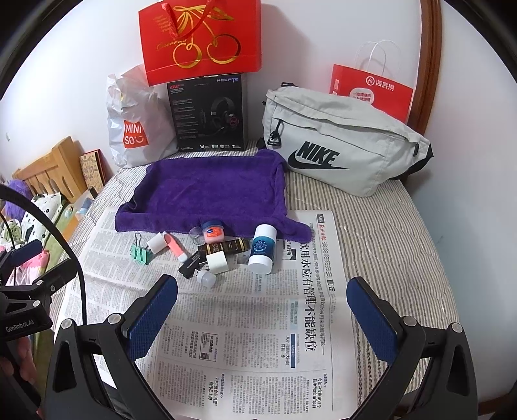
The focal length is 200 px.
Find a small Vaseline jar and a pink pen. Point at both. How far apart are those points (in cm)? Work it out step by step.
Small Vaseline jar: at (212, 228), depth: about 32.1 cm
Pink pen: at (176, 250), depth: about 31.6 cm
Difference in the image plane: about 7.5 cm
Depth difference = 32.1 - 31.6 = 0.5 cm
Distance = sqrt(difference in the image plane^2 + depth difference^2) = sqrt(7.5^2 + 0.5^2) = 7.5 cm
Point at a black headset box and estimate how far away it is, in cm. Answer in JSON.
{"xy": [207, 107], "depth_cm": 45.9}
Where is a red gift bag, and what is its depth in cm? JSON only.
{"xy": [390, 97], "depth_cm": 38.0}
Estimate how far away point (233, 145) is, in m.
0.55
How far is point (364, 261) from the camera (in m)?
0.31
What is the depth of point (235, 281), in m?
0.29
